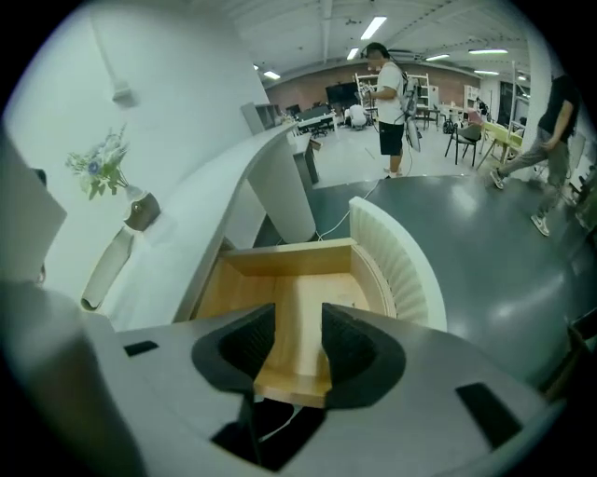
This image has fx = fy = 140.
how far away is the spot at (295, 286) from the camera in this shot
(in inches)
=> About 12.0 in.
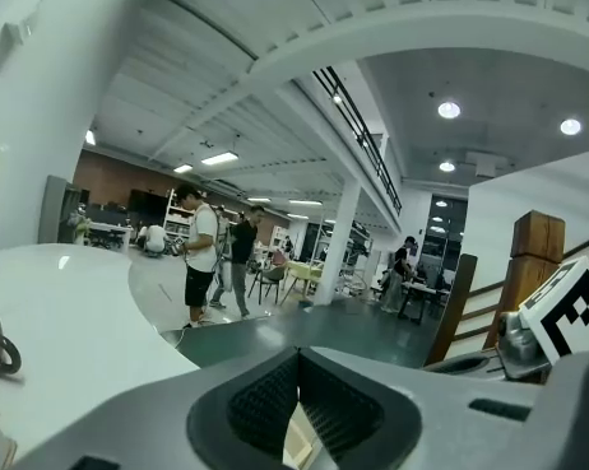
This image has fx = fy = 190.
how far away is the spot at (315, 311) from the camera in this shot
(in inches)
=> About 119.1 in.
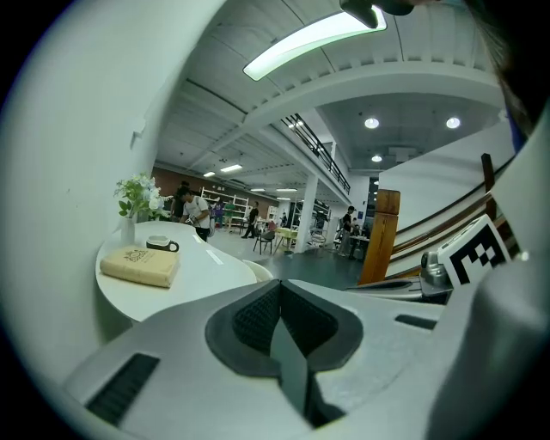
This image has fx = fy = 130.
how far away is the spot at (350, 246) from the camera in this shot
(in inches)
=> About 161.6 in.
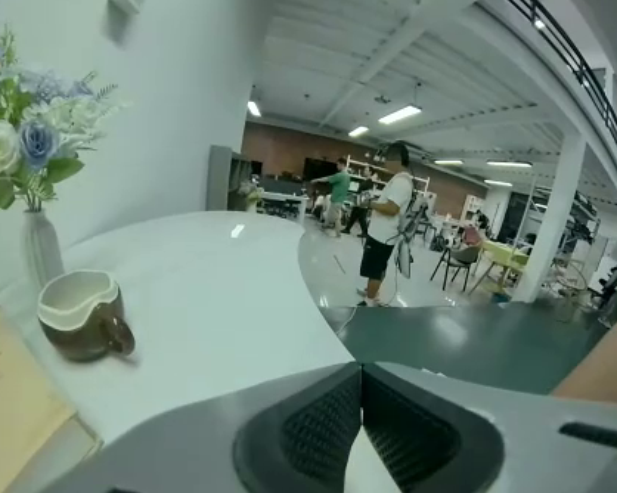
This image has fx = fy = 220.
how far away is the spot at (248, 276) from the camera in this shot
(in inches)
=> About 16.7 in.
